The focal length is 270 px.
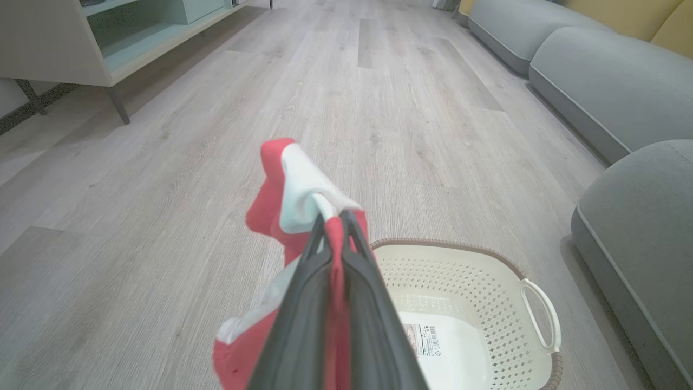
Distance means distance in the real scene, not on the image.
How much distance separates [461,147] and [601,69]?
74.4 cm

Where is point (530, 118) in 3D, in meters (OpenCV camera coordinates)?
(0.928, -0.338, 1.287)

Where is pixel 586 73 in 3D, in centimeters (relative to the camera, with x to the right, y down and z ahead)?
(111.0, -51.3, 115.1)

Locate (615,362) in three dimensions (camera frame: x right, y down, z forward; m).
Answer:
(0.563, 0.365, 0.503)

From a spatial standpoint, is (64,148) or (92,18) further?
(92,18)

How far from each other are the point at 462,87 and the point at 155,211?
5.072 feet

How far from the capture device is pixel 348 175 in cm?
83.9

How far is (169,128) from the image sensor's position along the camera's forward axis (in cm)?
92.9

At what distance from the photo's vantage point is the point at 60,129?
0.882m

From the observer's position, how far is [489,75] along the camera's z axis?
5.560 ft

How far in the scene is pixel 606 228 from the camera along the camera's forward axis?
0.563 metres

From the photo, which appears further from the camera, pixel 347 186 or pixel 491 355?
pixel 347 186

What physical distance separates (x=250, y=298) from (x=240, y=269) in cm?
7.4

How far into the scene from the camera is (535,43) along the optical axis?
1.555 m

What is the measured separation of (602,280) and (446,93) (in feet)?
3.553

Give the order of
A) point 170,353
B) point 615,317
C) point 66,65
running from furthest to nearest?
point 66,65 → point 615,317 → point 170,353

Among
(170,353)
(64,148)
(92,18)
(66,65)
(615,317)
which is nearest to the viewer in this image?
(170,353)

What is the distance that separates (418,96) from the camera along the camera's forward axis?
133.5 centimetres

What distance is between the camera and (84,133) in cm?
87.6

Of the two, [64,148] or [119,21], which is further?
[119,21]

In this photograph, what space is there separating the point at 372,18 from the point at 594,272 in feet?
8.663

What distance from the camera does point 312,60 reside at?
4.978 feet

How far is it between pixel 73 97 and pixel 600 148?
220.4cm
